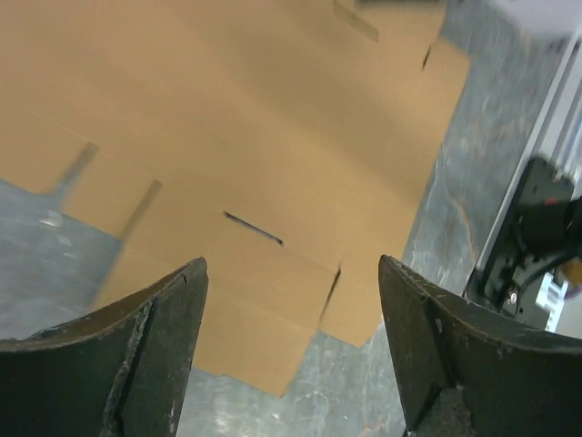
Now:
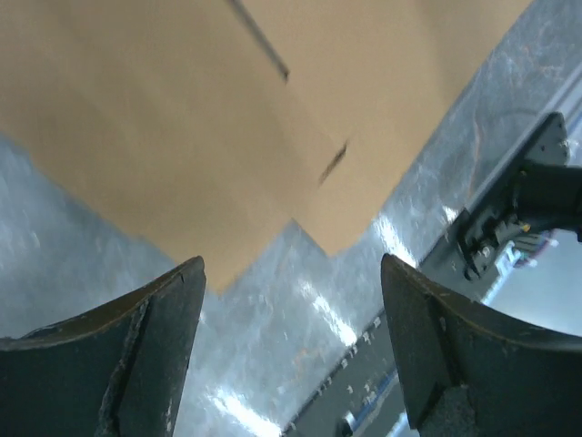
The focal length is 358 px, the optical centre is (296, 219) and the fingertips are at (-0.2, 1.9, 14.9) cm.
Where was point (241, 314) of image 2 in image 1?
[304, 409]
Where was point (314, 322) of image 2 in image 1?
[367, 402]
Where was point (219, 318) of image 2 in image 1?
[289, 416]
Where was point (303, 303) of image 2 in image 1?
[352, 389]
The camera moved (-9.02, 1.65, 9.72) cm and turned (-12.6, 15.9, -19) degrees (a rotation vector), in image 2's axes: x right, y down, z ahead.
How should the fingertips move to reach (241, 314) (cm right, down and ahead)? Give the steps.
In image 1: (304, 409)
Lens distortion: small
Without the rotation = (304, 409) rotated by (12.6, -15.9, 19) degrees = (159, 302)
Disparity in x = 159 - 241 = -82 px
Pixels from centre = 159 - 296 = -137 px
Depth = (focal length * move right - pixels from centre * move ahead) / disparity = (358 * (-9.02) - (-137) * 9.72) / (-82) = (-3229.16 - (-1331.64)) / (-82) = -1897.52 / (-82) = 23.1 cm
Right of the camera = (x - centre x) * depth / focal length = (241 - 296) * 23.1 / 358 = -3.5 cm
Down from the camera = (y - centre y) * depth / focal length = (314 - 219) * 23.1 / 358 = 6.1 cm
Offset = (right, down, depth) - fingertips = (-3.5, 6.1, 23.1) - (-0.2, 1.9, 14.9) = (-3.3, 4.2, 8.2) cm
Would closing now pinch that exact spot? no
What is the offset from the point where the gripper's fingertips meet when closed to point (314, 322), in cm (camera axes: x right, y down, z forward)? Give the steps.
In image 1: (367, 402)
Lens distortion: small
Without the rotation = (367, 402) rotated by (12.6, -15.9, 19) degrees = (220, 309)
Disparity in x = 220 - 314 = -94 px
Pixels from centre = 220 - 296 = -76 px
Depth = (focal length * move right - pixels from centre * move ahead) / disparity = (358 * (-9.02) - (-76) * 9.72) / (-94) = (-3229.16 - (-738.72)) / (-94) = -2490.44 / (-94) = 26.5 cm
Right of the camera = (x - centre x) * depth / focal length = (314 - 296) * 26.5 / 358 = 1.3 cm
Down from the camera = (y - centre y) * depth / focal length = (322 - 219) * 26.5 / 358 = 7.6 cm
Offset = (right, down, depth) - fingertips = (1.3, 7.6, 26.5) - (-0.2, 1.9, 14.9) = (1.5, 5.7, 11.6) cm
Would closing now pinch that exact spot? no
